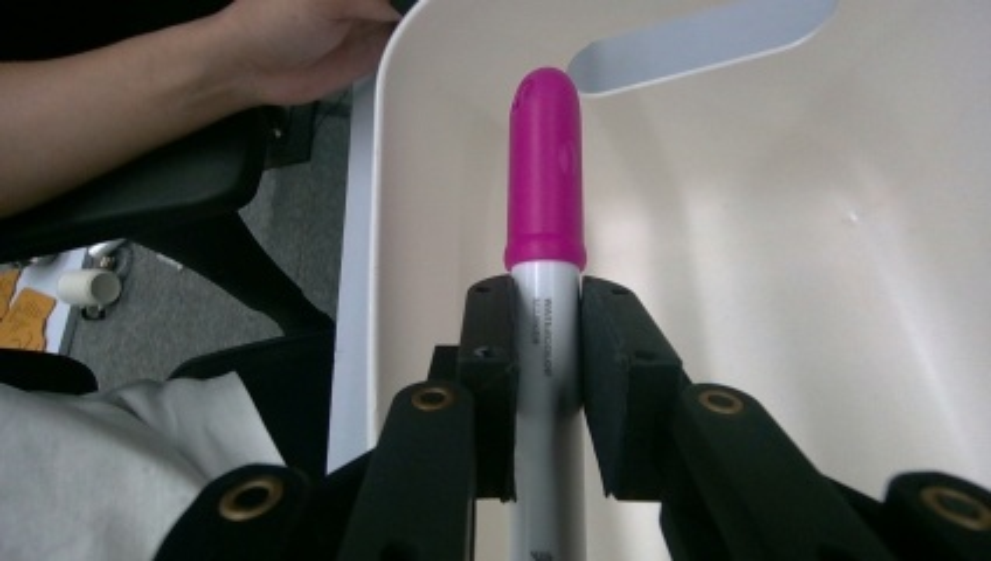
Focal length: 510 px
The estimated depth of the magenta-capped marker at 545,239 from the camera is 107 mm.
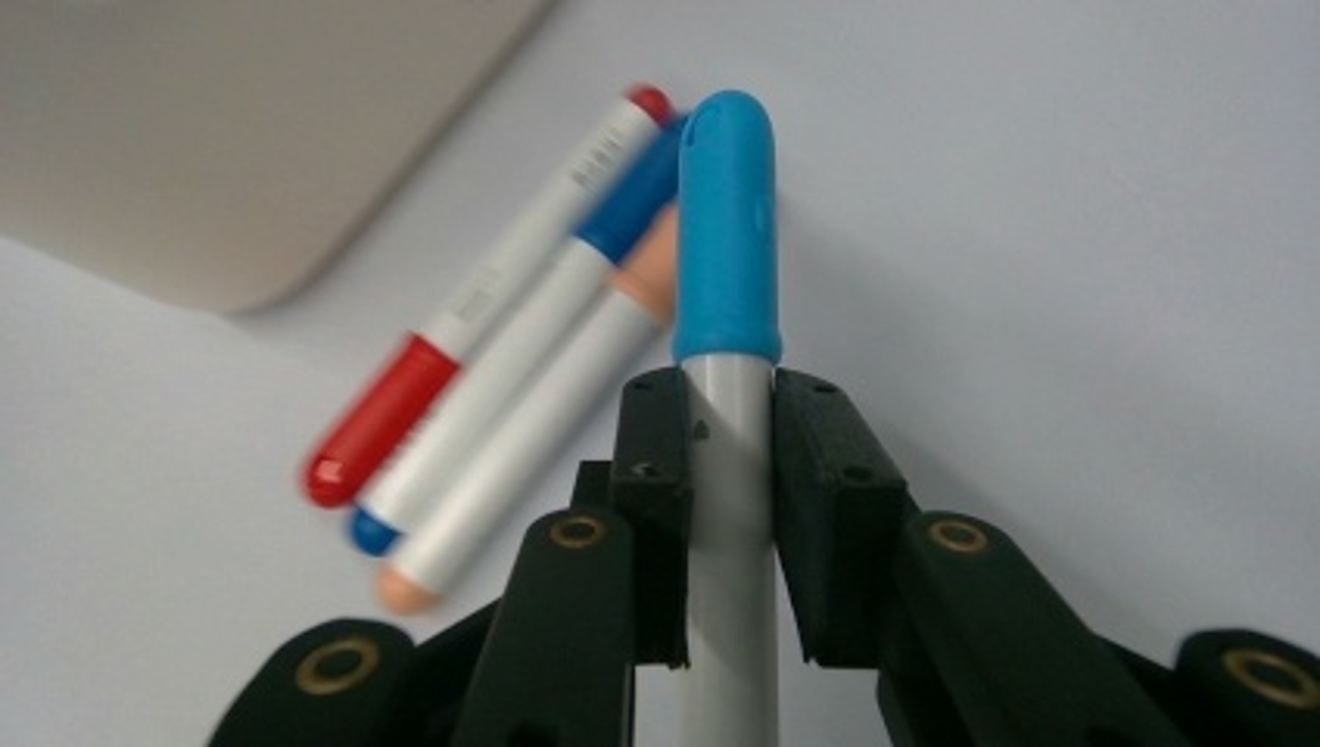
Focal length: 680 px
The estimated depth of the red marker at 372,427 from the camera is 159 mm.
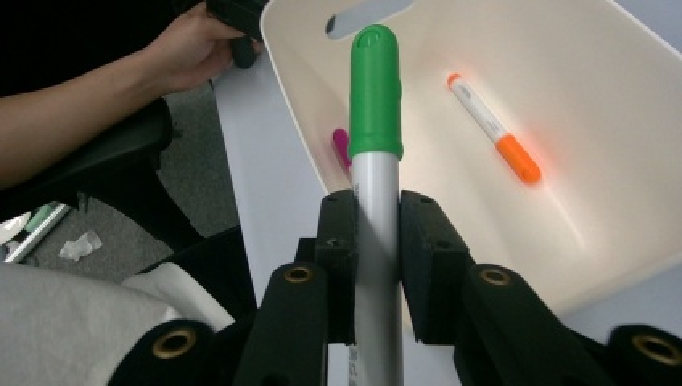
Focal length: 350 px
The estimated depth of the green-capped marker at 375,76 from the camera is 122 mm.
